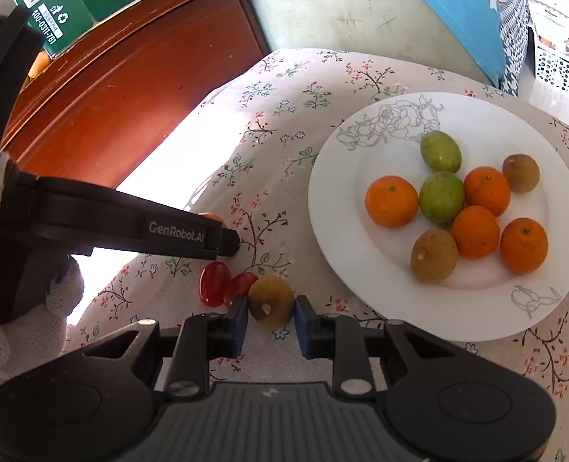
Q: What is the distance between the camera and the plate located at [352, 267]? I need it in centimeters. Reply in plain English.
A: The plate located at [352, 267] sits about 16.2 cm away.
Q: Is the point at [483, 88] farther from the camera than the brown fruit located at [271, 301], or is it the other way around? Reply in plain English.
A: The point at [483, 88] is more distant.
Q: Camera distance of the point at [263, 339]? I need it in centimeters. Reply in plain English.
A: 16.8 cm, roughly.
